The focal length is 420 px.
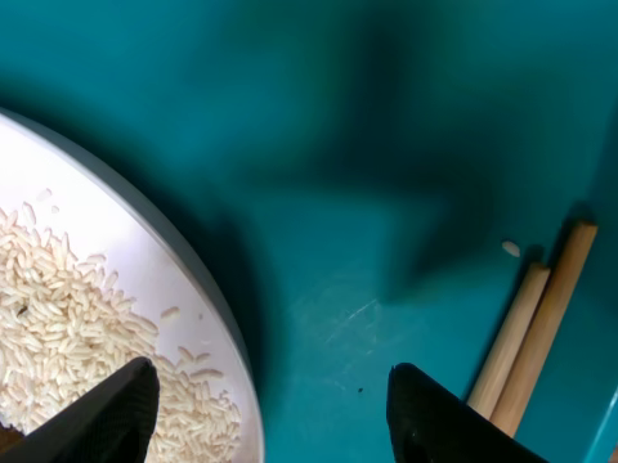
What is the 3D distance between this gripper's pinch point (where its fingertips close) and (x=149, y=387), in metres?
0.026

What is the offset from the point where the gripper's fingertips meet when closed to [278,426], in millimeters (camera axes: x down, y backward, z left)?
(30, -42, 1)

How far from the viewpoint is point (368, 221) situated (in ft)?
0.338

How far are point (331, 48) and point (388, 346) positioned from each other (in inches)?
3.07

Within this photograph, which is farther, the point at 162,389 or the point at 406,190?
the point at 162,389

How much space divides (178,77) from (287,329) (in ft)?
0.239

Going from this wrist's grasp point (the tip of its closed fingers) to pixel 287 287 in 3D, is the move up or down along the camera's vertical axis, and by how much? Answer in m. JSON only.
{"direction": "up", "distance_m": 0.019}

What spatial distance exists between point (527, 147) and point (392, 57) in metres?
0.034

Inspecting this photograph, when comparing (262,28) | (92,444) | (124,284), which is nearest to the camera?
(92,444)

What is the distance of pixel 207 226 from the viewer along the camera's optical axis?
10.9 cm

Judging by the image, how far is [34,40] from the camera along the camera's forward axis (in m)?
0.095

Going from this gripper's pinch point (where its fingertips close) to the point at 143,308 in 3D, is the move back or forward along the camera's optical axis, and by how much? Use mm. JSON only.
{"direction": "forward", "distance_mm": 22}

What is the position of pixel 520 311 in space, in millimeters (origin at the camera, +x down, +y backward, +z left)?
(19, -104, -50)

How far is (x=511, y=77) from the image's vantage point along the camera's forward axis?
3.40 inches

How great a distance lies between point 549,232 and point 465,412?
0.049 meters

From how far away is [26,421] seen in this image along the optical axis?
0.128 meters

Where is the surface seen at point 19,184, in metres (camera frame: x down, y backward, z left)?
(-0.013, -0.106, 0.078)

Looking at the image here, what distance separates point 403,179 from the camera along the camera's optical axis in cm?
9.8

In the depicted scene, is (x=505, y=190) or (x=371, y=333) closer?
(x=505, y=190)

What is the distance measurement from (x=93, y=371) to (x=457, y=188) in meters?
0.114

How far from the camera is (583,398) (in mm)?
104

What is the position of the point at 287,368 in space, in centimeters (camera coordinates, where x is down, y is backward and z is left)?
(4.1, -12.6, 0.7)

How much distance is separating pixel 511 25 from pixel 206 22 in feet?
0.201

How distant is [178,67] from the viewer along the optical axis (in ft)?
0.307

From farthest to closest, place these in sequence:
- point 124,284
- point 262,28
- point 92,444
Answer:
point 124,284, point 262,28, point 92,444

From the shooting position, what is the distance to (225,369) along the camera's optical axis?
12.3cm

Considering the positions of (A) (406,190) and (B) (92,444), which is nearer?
(B) (92,444)
